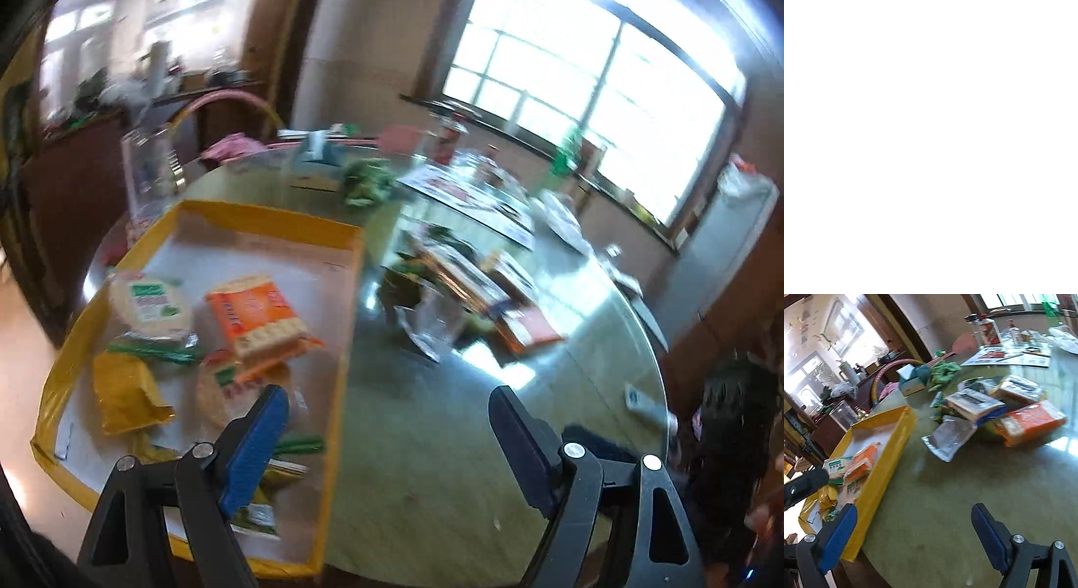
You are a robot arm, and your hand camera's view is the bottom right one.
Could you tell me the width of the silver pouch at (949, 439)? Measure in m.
0.049m
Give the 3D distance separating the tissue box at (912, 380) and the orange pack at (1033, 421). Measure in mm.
387mm
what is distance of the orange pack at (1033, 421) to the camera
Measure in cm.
17.5cm
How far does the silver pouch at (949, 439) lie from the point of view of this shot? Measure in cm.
25.2cm
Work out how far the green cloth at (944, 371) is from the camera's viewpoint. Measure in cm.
43.3cm
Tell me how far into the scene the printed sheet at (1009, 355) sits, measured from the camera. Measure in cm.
37.7cm
